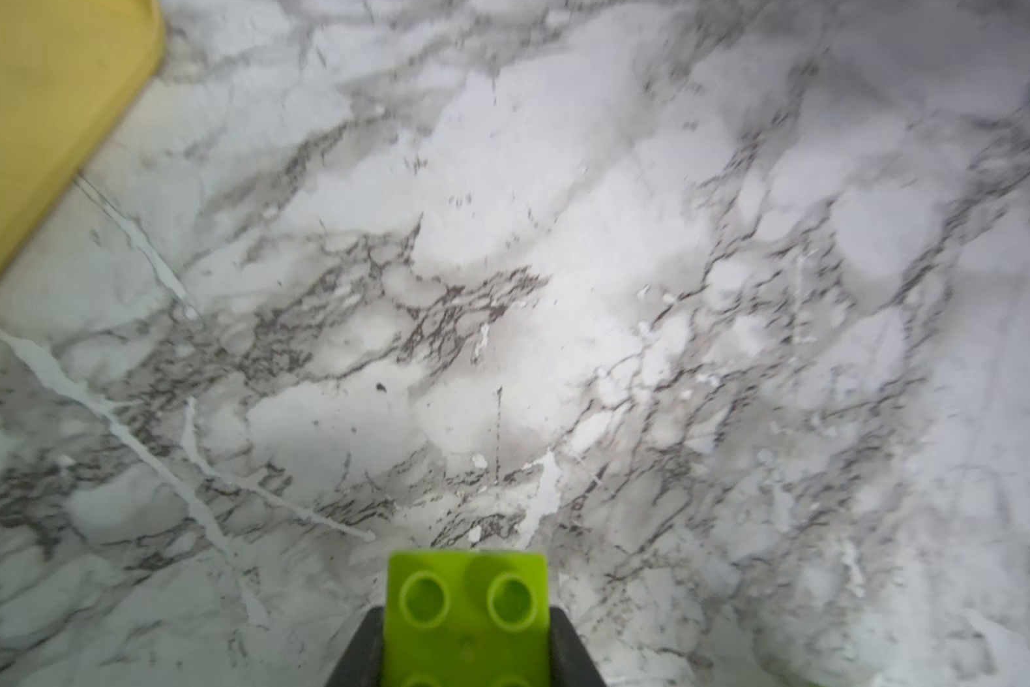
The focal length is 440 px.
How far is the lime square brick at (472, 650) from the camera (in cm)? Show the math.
Physical size ≈ 3.0 cm
Endpoints: (384, 649), (548, 652)
Apparent size = √((548 − 384)² + (652 − 649)²) = 164 px
Distance from the camera = focal length × physical size / apparent size = 440 × 3.0 / 164 = 8.0 cm
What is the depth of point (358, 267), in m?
0.165
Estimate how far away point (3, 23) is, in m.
0.166
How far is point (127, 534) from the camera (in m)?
0.134
